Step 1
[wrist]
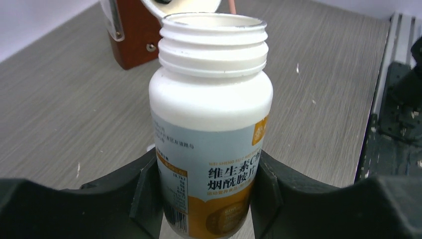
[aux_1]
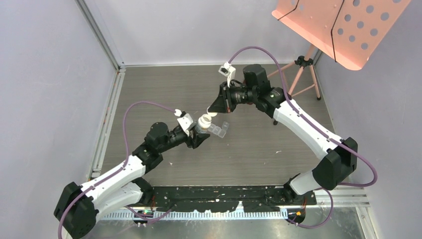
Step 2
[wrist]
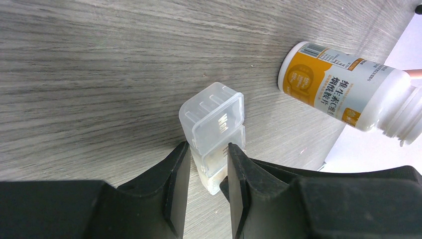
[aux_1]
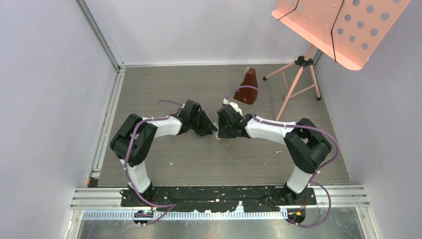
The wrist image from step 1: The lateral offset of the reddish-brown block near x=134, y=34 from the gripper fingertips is 14.0 cm left.
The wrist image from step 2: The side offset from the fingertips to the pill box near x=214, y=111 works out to 0.5 cm right.
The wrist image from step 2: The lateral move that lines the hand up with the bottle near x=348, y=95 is 10.2 cm right.
